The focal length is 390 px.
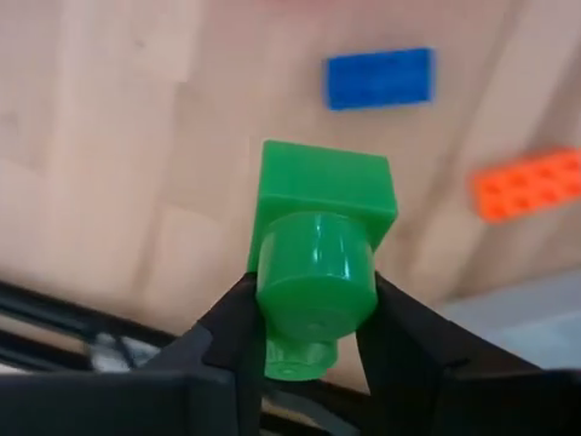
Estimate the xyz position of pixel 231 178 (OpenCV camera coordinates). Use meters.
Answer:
(-0.044, -0.029, 0.292)

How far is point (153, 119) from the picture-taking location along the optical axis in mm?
280

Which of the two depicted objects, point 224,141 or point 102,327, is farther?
point 102,327

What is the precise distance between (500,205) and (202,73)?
0.22m

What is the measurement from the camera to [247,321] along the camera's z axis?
0.240 ft

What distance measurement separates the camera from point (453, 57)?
259mm

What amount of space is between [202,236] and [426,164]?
0.577ft

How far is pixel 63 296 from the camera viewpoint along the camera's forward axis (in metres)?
0.33

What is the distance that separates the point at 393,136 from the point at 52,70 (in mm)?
247

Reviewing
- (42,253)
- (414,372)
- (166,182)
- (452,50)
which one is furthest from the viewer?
(42,253)

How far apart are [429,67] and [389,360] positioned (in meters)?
0.22

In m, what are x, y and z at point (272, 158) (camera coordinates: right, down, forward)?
(-0.005, -0.015, 0.099)

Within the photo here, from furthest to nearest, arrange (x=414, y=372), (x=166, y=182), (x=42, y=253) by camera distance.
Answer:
(x=42, y=253)
(x=166, y=182)
(x=414, y=372)

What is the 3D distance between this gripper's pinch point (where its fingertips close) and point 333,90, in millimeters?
175

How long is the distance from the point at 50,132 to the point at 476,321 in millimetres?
341

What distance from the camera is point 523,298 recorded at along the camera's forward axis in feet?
0.95

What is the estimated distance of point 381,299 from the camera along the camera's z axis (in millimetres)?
84

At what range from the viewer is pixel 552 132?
27.2 cm

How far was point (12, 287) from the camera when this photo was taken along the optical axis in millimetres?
326

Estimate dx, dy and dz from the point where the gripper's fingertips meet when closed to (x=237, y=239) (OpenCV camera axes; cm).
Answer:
(-4.7, -0.4, 19.7)

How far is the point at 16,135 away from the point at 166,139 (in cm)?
11.8

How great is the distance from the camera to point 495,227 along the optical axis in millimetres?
295

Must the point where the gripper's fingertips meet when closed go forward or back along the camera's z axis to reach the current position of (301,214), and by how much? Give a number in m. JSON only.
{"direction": "back", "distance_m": 0.020}

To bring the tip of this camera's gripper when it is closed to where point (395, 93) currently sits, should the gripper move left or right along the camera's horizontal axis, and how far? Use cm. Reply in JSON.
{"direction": "right", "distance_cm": 6.1}

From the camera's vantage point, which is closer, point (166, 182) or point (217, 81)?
point (217, 81)

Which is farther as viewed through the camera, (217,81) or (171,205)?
(171,205)

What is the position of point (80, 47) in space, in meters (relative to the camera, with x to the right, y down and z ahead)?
(-0.147, -0.119, 0.266)
